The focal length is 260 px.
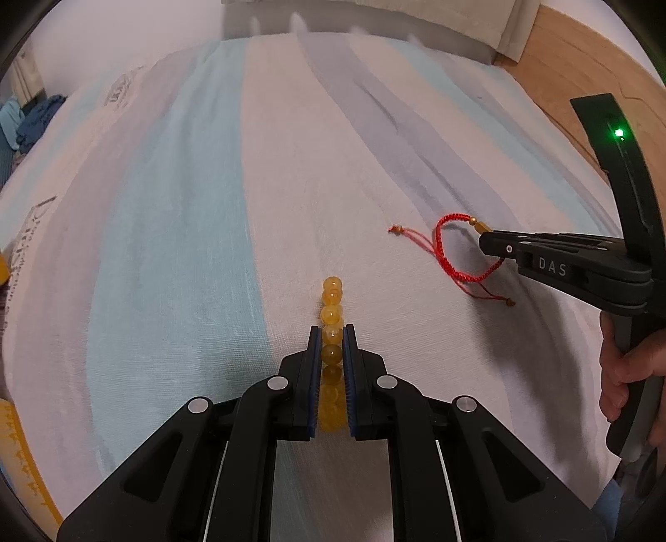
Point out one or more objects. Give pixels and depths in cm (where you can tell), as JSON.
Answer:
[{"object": "striped bed sheet", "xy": [187, 233], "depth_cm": 18.3}, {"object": "yellow bead bracelet", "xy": [331, 297]}, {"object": "red bracelet", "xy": [437, 244]}, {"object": "wooden floor", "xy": [583, 84]}]

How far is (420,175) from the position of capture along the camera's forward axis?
253mm

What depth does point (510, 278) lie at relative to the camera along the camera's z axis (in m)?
0.189

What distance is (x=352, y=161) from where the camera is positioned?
0.826 ft

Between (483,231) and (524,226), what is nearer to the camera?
(483,231)

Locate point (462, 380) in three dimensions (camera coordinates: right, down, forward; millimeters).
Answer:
(86, 70, 142)

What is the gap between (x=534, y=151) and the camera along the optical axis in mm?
395

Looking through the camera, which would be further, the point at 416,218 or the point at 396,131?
the point at 396,131

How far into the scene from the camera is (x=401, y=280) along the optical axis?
17.7 cm

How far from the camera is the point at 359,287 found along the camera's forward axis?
0.171 metres

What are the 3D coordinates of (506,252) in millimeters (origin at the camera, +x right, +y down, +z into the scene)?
(132, -17, 160)

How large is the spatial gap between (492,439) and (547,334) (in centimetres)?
19.0

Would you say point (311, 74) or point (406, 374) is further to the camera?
point (311, 74)

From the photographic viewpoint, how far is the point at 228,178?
0.222 meters

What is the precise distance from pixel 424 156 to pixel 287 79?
0.320m

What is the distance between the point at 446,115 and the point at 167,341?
527 mm

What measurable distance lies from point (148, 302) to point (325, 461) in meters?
0.155

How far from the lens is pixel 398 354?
149 mm
